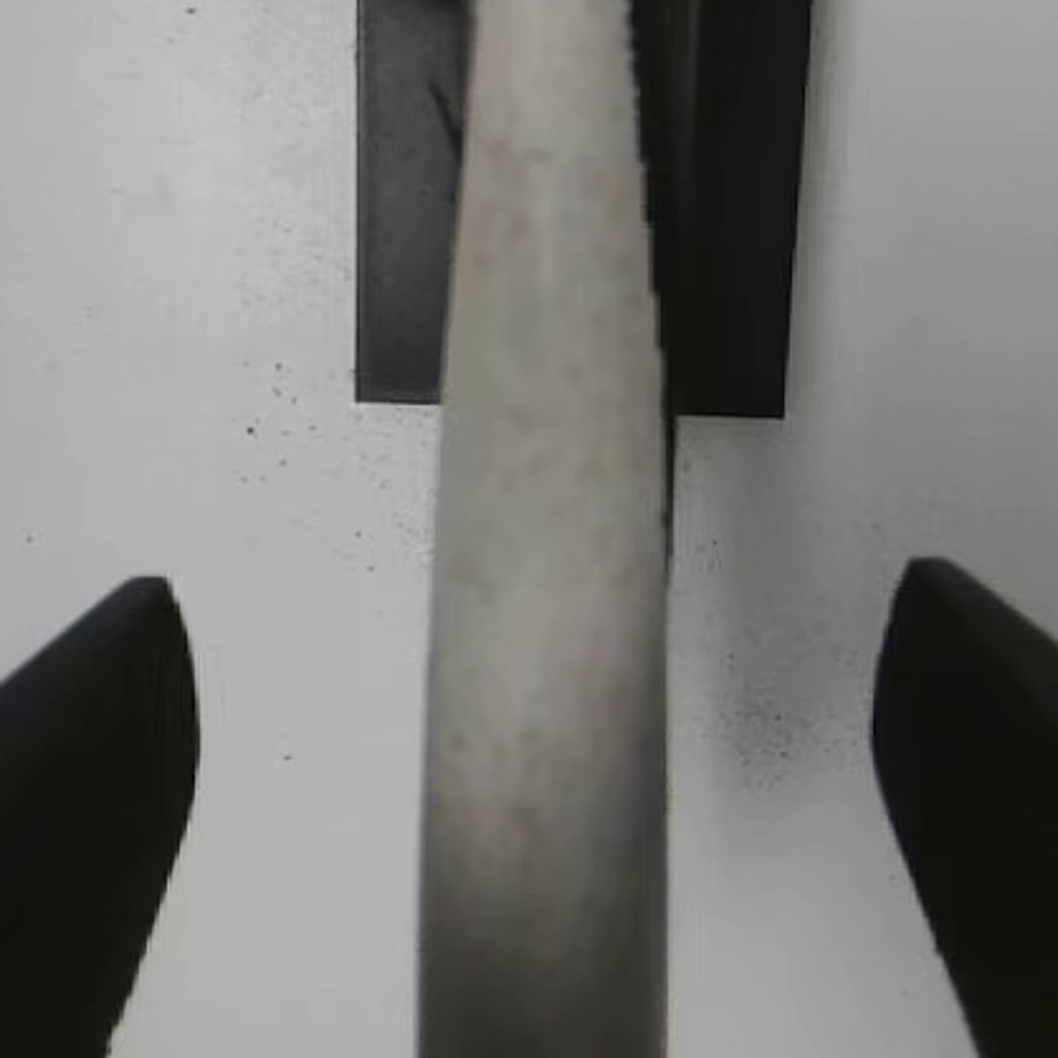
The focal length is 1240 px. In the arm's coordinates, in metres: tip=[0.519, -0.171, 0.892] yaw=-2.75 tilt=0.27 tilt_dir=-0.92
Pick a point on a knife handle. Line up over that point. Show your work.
Knife handle: pixel (542, 603)
Spot straight below the gripper: (545, 663)
Error right in the picture ≈ 0.001 m
Error up in the picture ≈ 0.017 m
Picture right, in the arm's axes = (cos(yaw), sin(yaw)) = (cos(-2.75), sin(-2.75)) = (-0.924, -0.382)
Picture up, in the arm's axes = (-sin(yaw), cos(yaw)) = (0.382, -0.924)
Move = error right · picture right + error up · picture up = 0.001 · (-0.924, -0.382) + 0.017 · (0.382, -0.924) = (0.006, -0.016) m
New position = tip + move = (0.519, -0.171) + (0.006, -0.016) = (0.525, -0.187) m
Length of the move = √(0.006² + (-0.016)²) = 0.017 m
Already lined up (within 0.02 m)? 0.017 < 0.02, so yes
